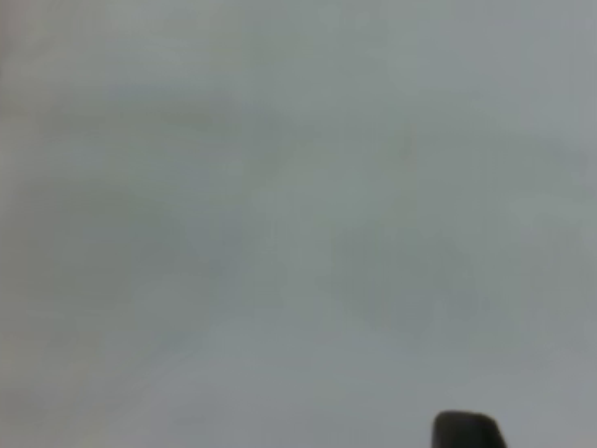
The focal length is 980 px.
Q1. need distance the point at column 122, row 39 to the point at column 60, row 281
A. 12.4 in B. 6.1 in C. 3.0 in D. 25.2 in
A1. B

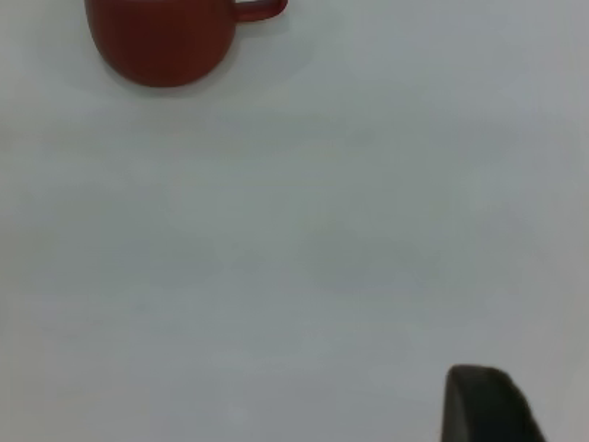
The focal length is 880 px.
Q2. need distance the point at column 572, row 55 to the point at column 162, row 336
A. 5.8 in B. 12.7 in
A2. B

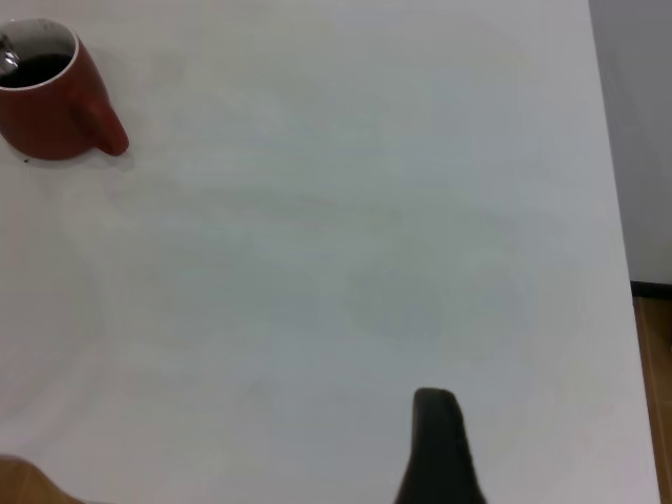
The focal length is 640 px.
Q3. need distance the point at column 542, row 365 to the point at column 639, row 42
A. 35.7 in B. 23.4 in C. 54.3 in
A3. B

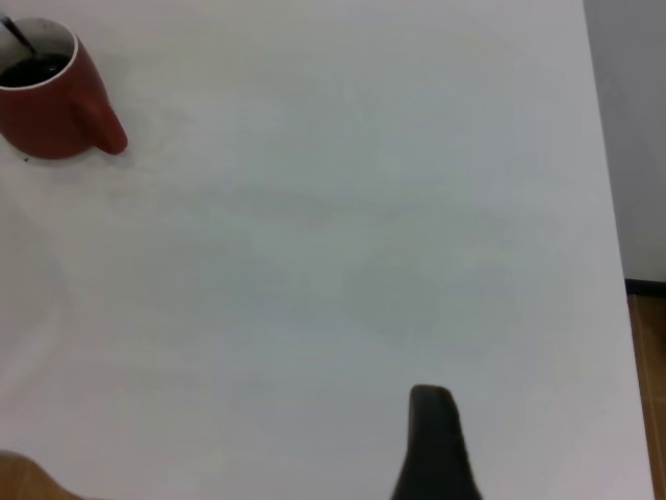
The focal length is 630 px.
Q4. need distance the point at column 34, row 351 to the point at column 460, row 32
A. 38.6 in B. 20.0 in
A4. B

